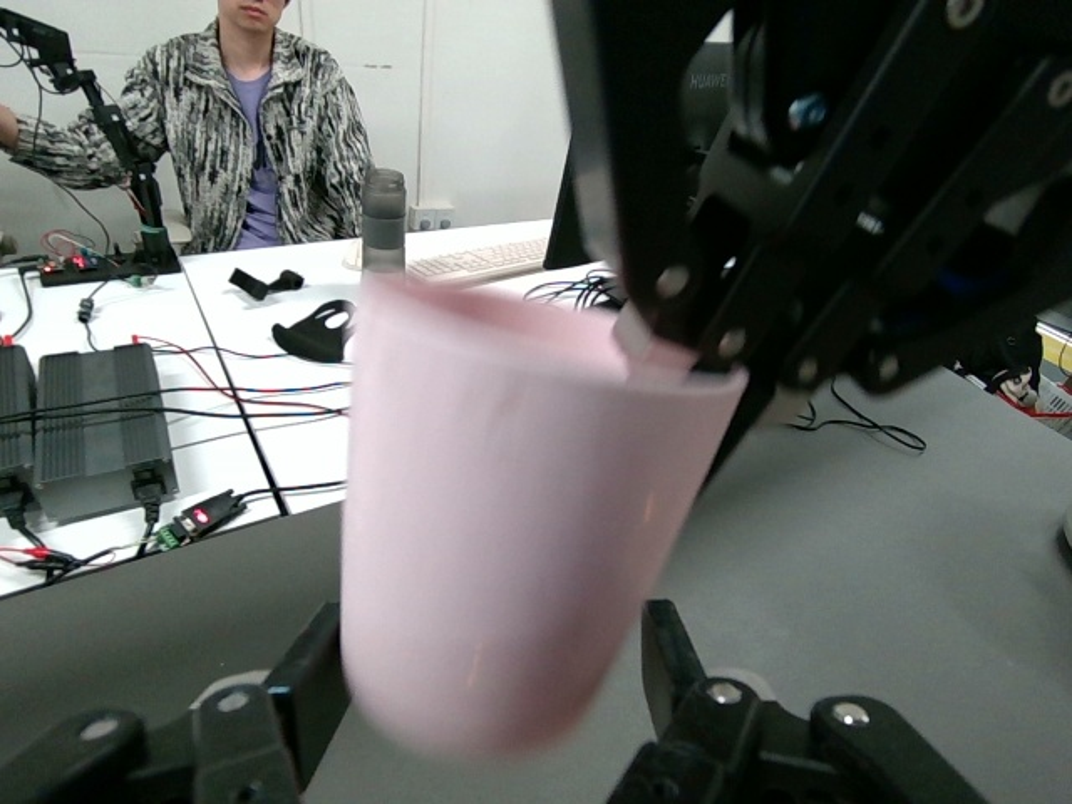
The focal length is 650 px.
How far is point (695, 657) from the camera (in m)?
0.12
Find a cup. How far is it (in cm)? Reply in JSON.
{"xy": [526, 469], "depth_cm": 9.8}
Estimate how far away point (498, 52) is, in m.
2.27
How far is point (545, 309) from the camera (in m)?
0.14
